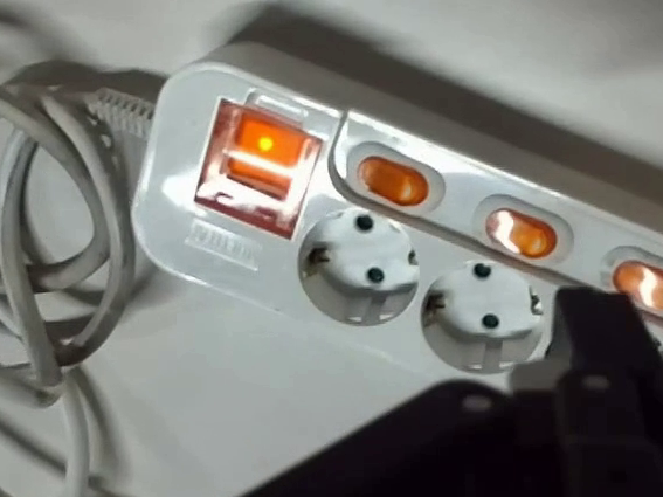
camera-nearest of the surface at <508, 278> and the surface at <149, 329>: The surface at <508, 278>
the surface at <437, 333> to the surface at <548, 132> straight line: 77mm
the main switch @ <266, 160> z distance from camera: 267mm
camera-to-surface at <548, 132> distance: 278mm
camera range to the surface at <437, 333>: 284mm
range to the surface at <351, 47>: 285mm
